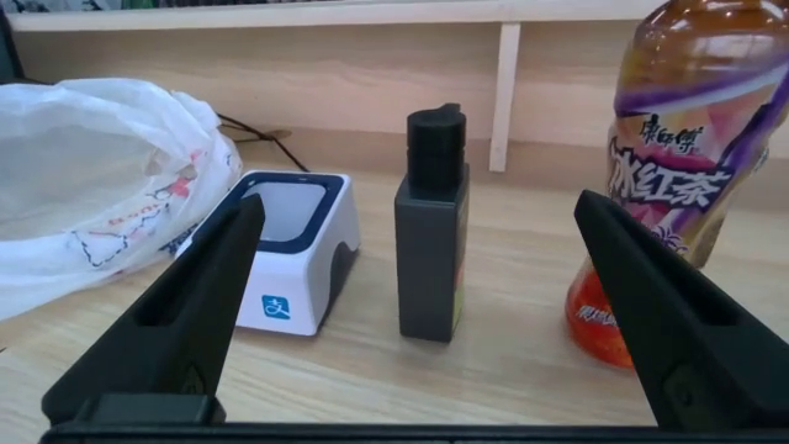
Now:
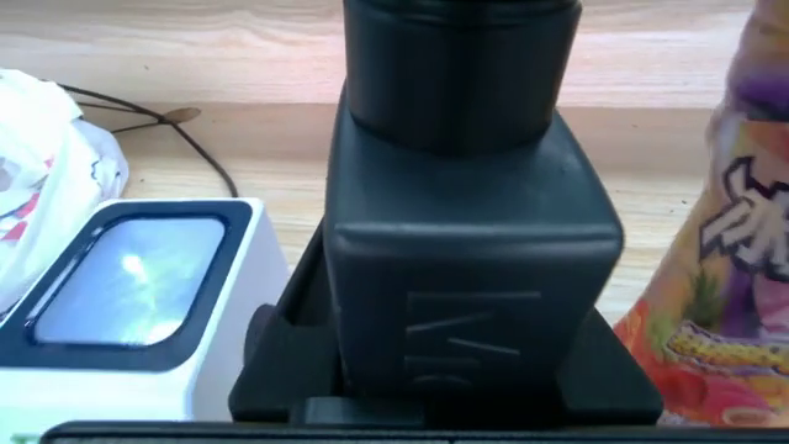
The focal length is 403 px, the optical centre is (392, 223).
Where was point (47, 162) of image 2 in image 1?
[191, 155]
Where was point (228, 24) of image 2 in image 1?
[323, 68]
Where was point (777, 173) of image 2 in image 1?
[624, 142]
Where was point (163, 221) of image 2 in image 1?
[287, 184]
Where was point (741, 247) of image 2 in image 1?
[621, 189]
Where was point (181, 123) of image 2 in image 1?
[279, 140]
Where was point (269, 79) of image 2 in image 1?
[348, 111]
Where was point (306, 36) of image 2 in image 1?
[381, 80]
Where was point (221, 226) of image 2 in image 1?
[323, 188]
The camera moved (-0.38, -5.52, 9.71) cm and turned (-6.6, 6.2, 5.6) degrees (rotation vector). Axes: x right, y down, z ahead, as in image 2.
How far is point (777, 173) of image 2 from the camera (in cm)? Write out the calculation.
In image 1: (624, 142)
Lens distortion: small
With the camera's turn undone = (624, 142) rotated by (6.6, -6.2, -5.6) degrees = (565, 78)
Disparity in x = 565 - 777 = -212 px
Pixels from centre = 565 - 392 = 173 px
Depth = (focal length * move right - pixels from centre * move ahead) / disparity = (403 * (-0.38) - 173 * 9.71) / (-212) = (-153.14 - 1679.83) / (-212) = -1832.97 / (-212) = 8.6 cm
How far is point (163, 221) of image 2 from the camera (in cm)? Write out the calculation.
In image 1: (287, 184)
Lens distortion: small
With the camera's turn undone = (287, 184) rotated by (6.6, -6.2, -5.6) degrees = (231, 147)
Disparity in y = 147 - 221 = -74 px
Pixels from centre = 147 - 223 = -76 px
Depth = (focal length * move down - pixels from centre * move ahead) / disparity = (403 * (-5.52) - (-76) * 9.71) / (-74) = (-2224.56 - (-737.96)) / (-74) = -1486.6 / (-74) = 20.1 cm
